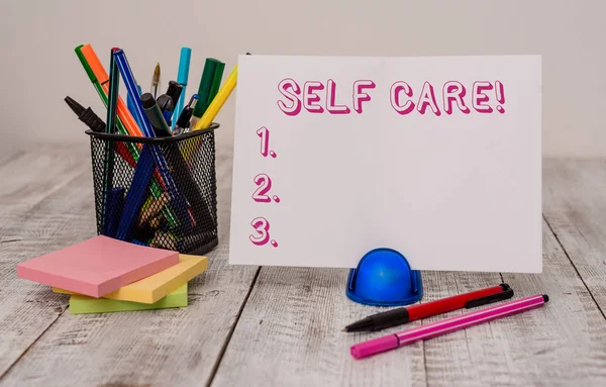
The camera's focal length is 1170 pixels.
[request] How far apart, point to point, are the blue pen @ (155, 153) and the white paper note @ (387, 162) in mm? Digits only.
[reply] 173
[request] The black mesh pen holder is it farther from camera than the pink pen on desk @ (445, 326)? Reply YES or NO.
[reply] YES
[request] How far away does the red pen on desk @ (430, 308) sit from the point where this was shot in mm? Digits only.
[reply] 775
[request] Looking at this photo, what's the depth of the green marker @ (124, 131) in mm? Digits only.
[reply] 884
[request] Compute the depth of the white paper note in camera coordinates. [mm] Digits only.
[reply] 818
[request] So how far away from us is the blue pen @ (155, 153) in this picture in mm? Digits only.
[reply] 860
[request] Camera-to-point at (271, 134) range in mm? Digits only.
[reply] 824
